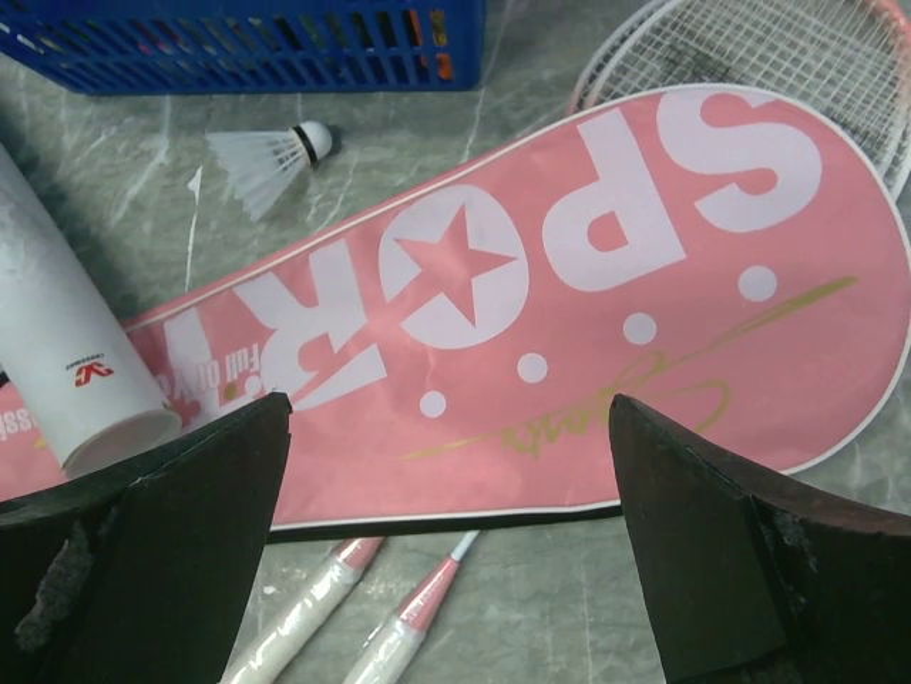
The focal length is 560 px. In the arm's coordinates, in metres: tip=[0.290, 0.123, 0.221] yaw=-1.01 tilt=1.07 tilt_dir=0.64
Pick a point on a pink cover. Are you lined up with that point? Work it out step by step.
Pink cover: at (688, 248)
Where the gripper would land if lowered vertically: (506, 430)
Offset right in the picture ~ 0.108 m
Offset up in the picture ~ 0.104 m
Picture right, in the arm's axes = (cos(yaw), sin(yaw)) = (cos(-1.01), sin(-1.01)) = (0.532, -0.847)
Picture up, in the arm's axes = (-sin(yaw), cos(yaw)) = (0.847, 0.532)
Move = offset right * picture right + offset up * picture up = 0.108 * (0.532, -0.847) + 0.104 * (0.847, 0.532) = (0.146, -0.036) m
Goal = tip + move = (0.290, 0.123) + (0.146, -0.036) = (0.436, 0.087) m
Distance to move = sqrt(0.146**2 + (-0.036)**2) = 0.150 m
Lined up (within 0.02 m)? 0.150 >= 0.02, so no
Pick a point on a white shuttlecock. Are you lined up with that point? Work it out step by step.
White shuttlecock: at (261, 163)
Where the gripper would land if lowered vertically: (506, 430)
Offset right in the picture ~ -0.179 m
Offset up in the picture ~ 0.194 m
Picture right, in the arm's axes = (cos(yaw), sin(yaw)) = (cos(-1.01), sin(-1.01)) = (0.532, -0.847)
Picture up, in the arm's axes = (-sin(yaw), cos(yaw)) = (0.847, 0.532)
Move = offset right * picture right + offset up * picture up = -0.179 * (0.532, -0.847) + 0.194 * (0.847, 0.532) = (0.069, 0.255) m
Goal = tip + move = (0.290, 0.123) + (0.069, 0.255) = (0.359, 0.378) m
Distance to move = sqrt(0.069**2 + 0.255**2) = 0.264 m
Lined up (within 0.02 m)? 0.264 >= 0.02, so no
